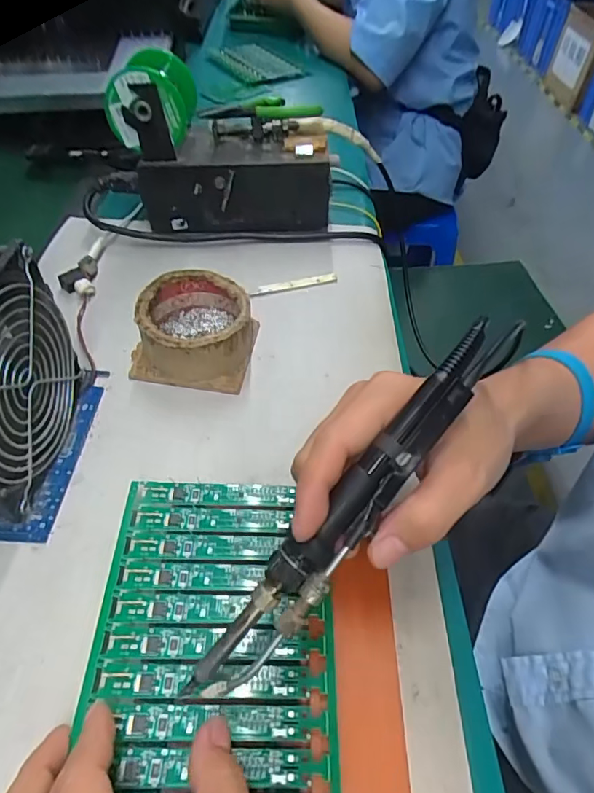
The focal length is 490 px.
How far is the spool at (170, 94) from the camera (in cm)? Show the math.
Edges: (138, 50), (138, 151)
True span ≈ 9.0 cm
Span in the image = 151 - 50 = 101 px
Depth = focal length · true span / span in the image = 490 · 9.0 / 101 = 43.7 cm
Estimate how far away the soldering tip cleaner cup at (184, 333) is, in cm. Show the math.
Edges: (135, 324), (259, 324)
True span ≈ 9.5 cm
Span in the image = 259 - 135 = 124 px
Depth = focal length · true span / span in the image = 490 · 9.5 / 124 = 37.5 cm
